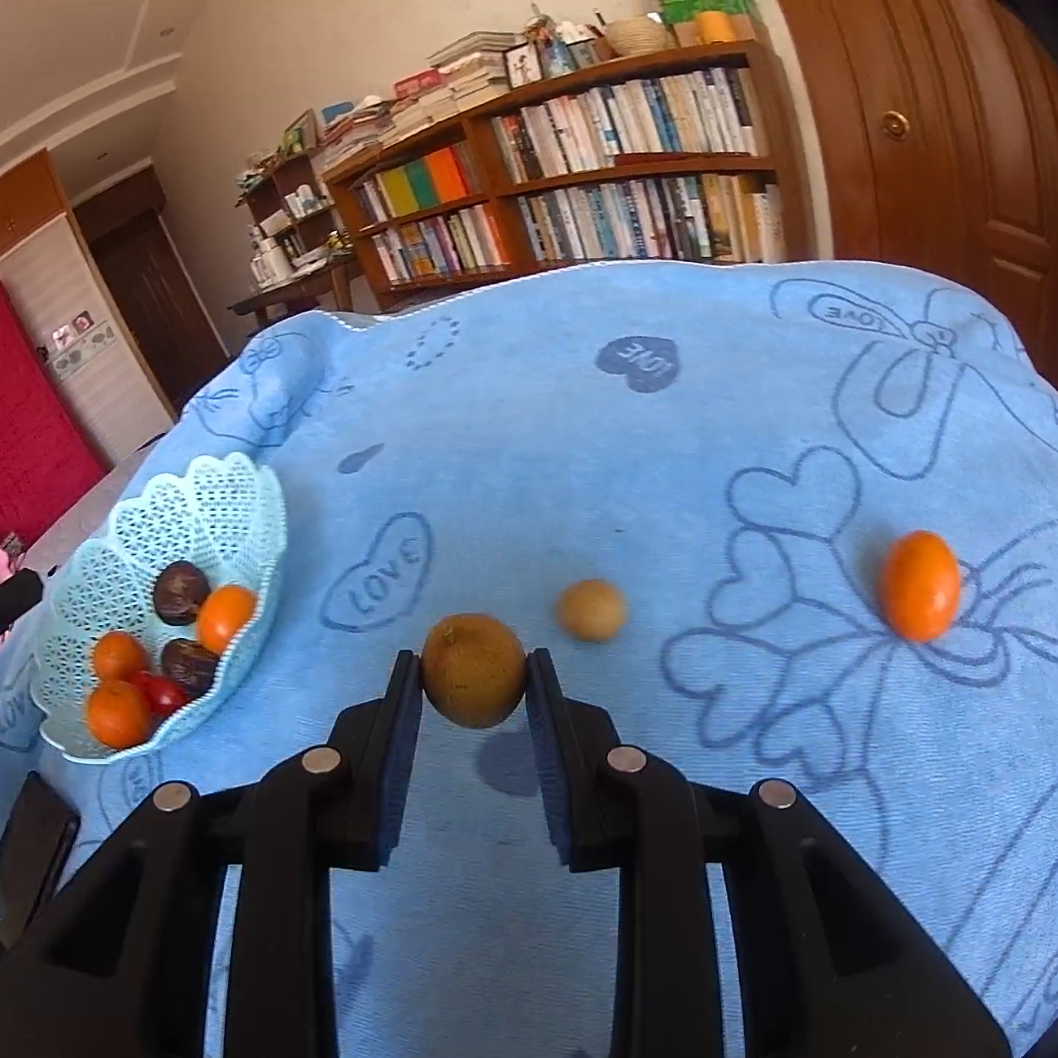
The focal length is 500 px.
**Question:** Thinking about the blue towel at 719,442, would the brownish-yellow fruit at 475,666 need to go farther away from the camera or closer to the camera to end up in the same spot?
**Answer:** farther

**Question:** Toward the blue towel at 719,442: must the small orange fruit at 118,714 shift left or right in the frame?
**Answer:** right

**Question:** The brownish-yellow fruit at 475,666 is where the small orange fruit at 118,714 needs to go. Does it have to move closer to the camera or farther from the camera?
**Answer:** closer

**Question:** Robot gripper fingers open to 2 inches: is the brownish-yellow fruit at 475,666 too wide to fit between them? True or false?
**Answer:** false

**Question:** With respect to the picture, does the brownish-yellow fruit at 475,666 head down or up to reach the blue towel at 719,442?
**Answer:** up

